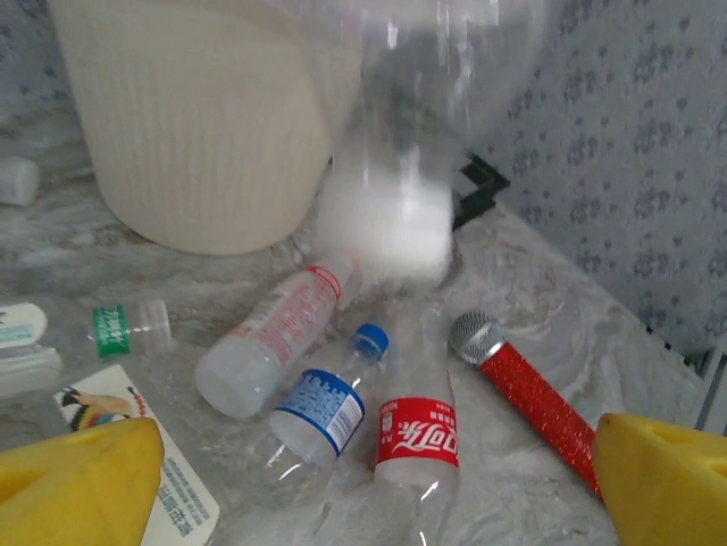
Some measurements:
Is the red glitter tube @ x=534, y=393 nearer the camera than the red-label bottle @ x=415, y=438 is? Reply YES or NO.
NO.
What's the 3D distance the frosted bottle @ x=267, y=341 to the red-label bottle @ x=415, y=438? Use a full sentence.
The Euclidean distance from the frosted bottle @ x=267, y=341 to the red-label bottle @ x=415, y=438 measures 126 mm.
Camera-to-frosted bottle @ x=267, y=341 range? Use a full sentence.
The estimated depth of the frosted bottle @ x=267, y=341 from the camera is 322 mm.
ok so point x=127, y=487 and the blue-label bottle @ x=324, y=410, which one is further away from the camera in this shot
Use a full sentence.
In terms of distance to the camera, between point x=127, y=487 and the blue-label bottle @ x=324, y=410 the larger belongs to the blue-label bottle @ x=324, y=410.
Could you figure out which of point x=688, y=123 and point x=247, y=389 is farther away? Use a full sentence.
Of point x=688, y=123 and point x=247, y=389, the one sitting further away is point x=688, y=123.
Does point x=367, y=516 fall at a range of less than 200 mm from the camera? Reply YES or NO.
NO.
